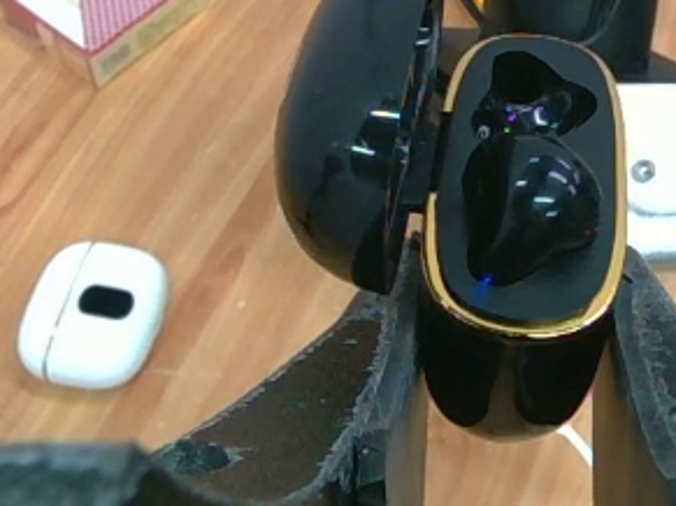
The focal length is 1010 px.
Find the depth of the open case near (512, 386).
A: 7 centimeters
B: 17 centimeters
C: 11 centimeters
D: 27 centimeters

C

What is the distance between the camera and the point at (10, 279)?
A: 41 centimeters
B: 63 centimeters
C: 27 centimeters

A

Tell me the distance from the camera to the point at (463, 333).
A: 6 centimeters
B: 11 centimeters

B

Assess if the point at (52, 1) is at a larger distance from the camera than the point at (475, 472).
A: Yes
B: No

A

For this photo, is the point at (289, 63) or the point at (651, 247) closer to the camera?
A: the point at (651, 247)
B: the point at (289, 63)

A

